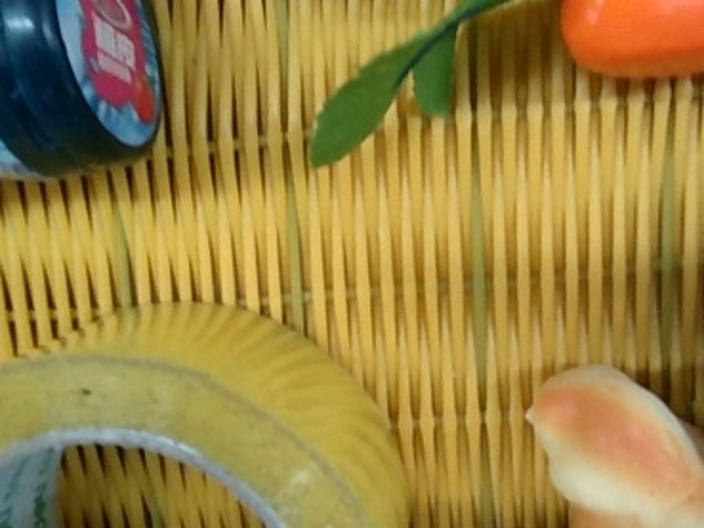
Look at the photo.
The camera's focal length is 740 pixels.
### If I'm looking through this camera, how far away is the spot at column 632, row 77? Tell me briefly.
The camera sees the spot at column 632, row 77 at a depth of 14.7 cm.

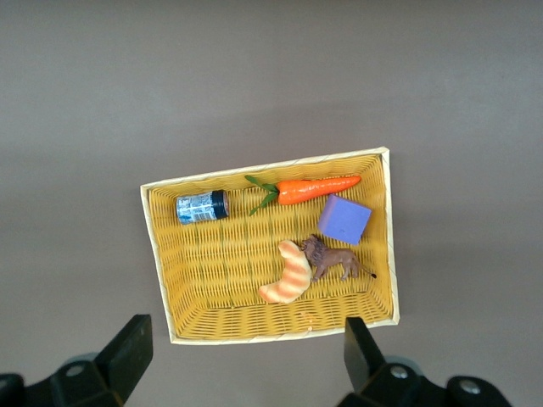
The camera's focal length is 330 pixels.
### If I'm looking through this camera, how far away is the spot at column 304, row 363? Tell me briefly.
The camera sees the spot at column 304, row 363 at a depth of 62.1 cm.

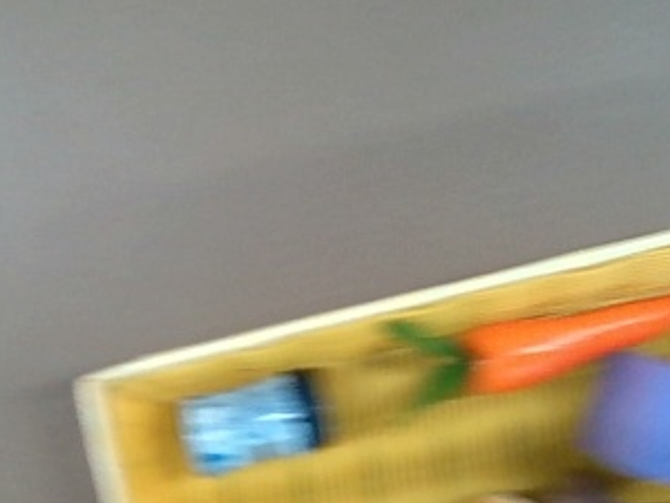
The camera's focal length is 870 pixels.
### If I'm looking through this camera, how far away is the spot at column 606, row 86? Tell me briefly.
The camera sees the spot at column 606, row 86 at a depth of 54.3 cm.

